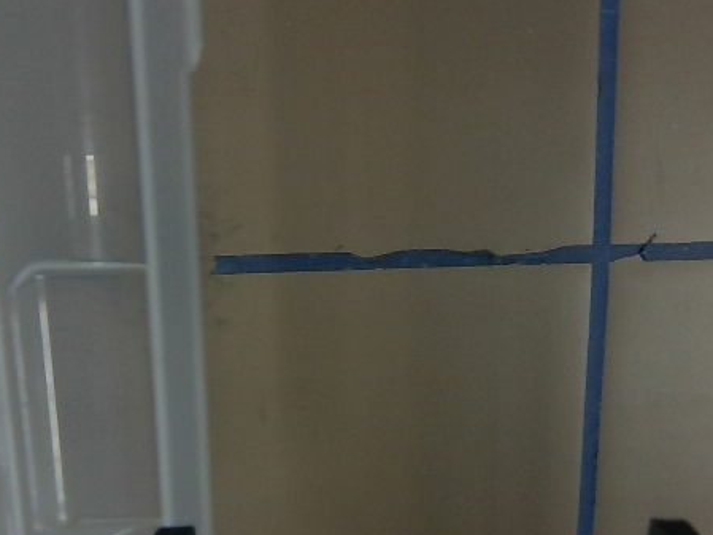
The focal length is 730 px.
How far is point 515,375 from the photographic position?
41.3 cm

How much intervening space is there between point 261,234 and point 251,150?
0.044 meters

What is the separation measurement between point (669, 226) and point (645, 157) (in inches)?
1.59

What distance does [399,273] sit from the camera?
399 millimetres

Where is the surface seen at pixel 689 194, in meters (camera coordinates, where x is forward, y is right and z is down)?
(0.396, 0.181, -0.040)

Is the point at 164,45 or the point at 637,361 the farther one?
the point at 637,361

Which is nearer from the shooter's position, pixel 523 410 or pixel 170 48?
pixel 170 48

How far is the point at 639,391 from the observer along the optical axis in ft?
1.372

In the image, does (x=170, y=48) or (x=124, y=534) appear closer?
(x=170, y=48)

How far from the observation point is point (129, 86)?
374 mm

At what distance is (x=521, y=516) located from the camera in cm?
43.2

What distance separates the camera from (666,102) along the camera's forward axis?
38.5cm

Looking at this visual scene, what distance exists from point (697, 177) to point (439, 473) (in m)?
0.219

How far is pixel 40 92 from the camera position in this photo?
0.373 metres

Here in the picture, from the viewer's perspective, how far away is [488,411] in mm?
418

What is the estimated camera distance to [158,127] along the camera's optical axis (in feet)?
1.243

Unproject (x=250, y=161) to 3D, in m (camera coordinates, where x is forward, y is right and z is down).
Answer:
(0.384, -0.055, -0.055)

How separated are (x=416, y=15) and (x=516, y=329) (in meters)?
0.177

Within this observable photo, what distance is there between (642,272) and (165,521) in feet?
0.998

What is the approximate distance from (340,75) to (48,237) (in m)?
0.175

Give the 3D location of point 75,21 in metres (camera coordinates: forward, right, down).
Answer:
(0.367, -0.139, -0.122)
